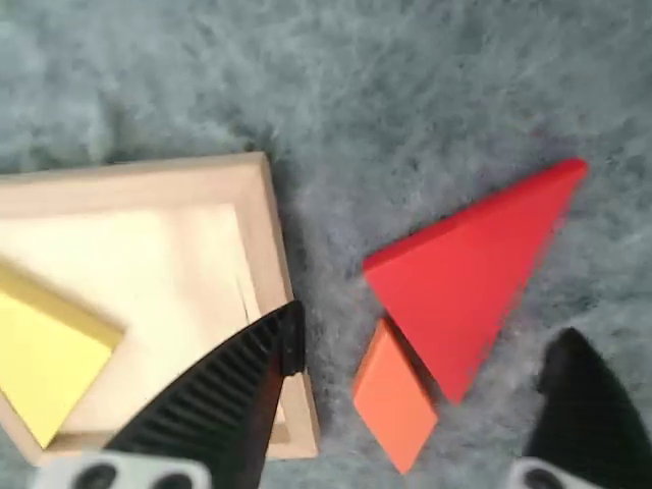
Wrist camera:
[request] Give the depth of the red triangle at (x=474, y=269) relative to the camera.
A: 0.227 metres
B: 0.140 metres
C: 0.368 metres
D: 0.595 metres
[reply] B
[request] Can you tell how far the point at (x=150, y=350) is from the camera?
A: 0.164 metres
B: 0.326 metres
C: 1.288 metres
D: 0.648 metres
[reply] A
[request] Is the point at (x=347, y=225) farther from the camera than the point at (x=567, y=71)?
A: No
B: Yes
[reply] B
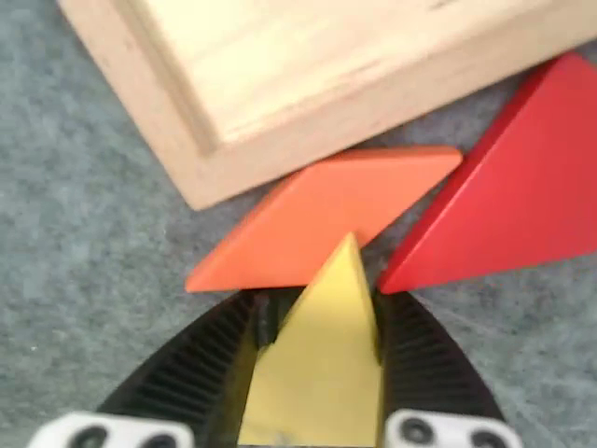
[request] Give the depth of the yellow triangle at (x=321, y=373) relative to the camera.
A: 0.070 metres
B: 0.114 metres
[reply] B
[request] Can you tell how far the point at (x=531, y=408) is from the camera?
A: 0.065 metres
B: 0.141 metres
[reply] B
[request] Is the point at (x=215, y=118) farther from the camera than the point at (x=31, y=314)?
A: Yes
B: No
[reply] B
